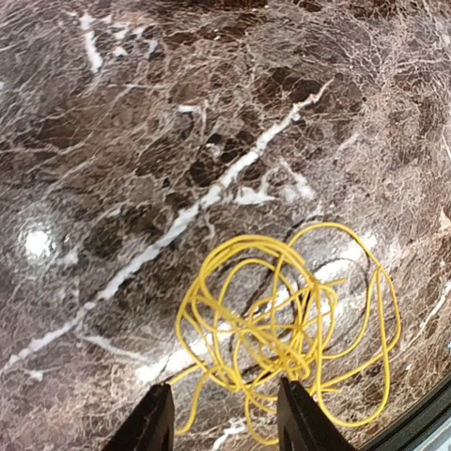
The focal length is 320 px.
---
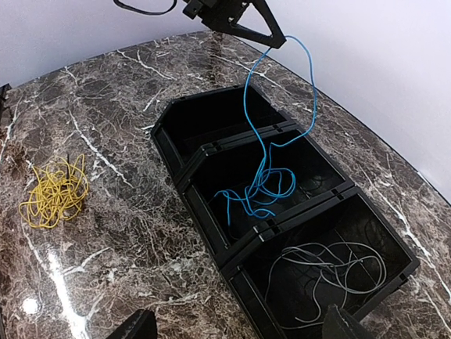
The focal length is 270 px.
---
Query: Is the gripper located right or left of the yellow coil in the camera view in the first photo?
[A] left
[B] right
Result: [A] left
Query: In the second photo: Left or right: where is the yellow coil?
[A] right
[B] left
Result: [B] left
